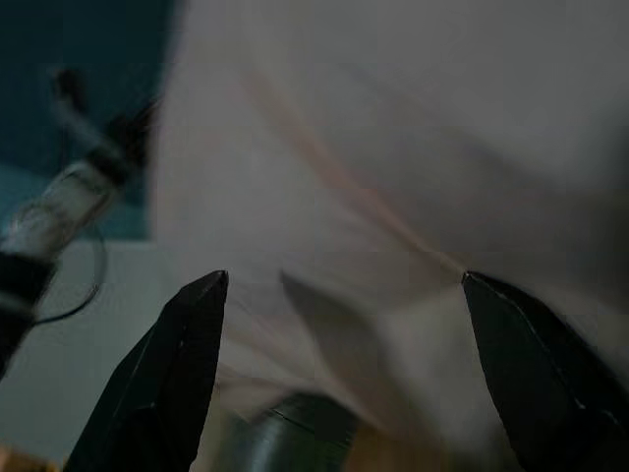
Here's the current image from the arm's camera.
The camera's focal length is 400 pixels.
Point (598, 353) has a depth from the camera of 7.8 centimetres.
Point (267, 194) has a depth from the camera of 11.1 centimetres.
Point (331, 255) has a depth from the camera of 11.4 centimetres.
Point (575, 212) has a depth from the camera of 7.8 centimetres.
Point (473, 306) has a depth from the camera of 9.4 centimetres.
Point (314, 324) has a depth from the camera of 13.5 centimetres.
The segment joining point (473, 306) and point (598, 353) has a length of 2.5 centimetres.
